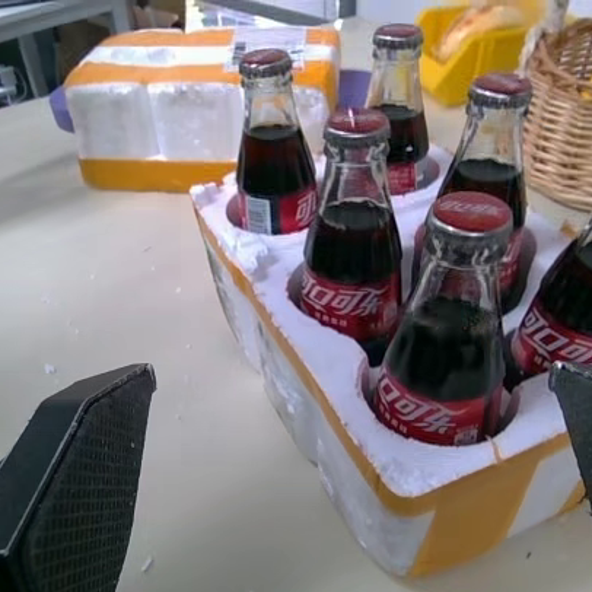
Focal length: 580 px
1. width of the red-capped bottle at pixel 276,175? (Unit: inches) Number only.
1.4
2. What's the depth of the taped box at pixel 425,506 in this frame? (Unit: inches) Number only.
8.7
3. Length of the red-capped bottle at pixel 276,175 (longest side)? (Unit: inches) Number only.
3.8
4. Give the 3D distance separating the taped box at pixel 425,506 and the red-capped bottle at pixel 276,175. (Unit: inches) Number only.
7.9
